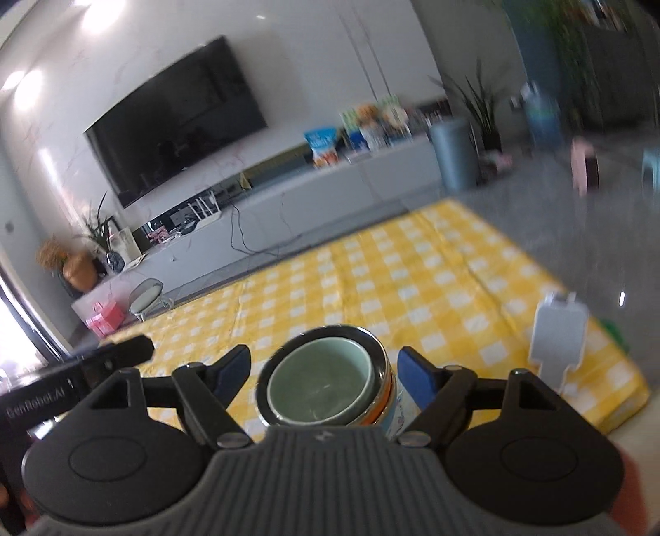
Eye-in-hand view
### Could you estimate how far the yellow checked tablecloth seen at 412,280 is from the camera? Answer in a sentence.
The yellow checked tablecloth seen at 412,280 sits about 495 mm away.

### What's the depth to the steel-rimmed bowl seen at 381,371? Tell me briefly.
Roughly 239 mm.

### Identify whichever of the spot at pixel 529,262 and the pale green bowl seen at 320,386 lies farther from the camera. Answer in a sentence.
The spot at pixel 529,262 is further.

### Which of the spot at pixel 91,327 and the spot at pixel 423,31 is at the front, depth-wise? Answer in a sentence.
I'd say the spot at pixel 423,31.

### Which of the two, the spot at pixel 362,314 or the spot at pixel 259,77, is further from the camera? Answer in a sentence.
I think the spot at pixel 259,77.

### Report the depth value at the spot at pixel 222,69. Tell me briefly.
Close to 1455 mm.

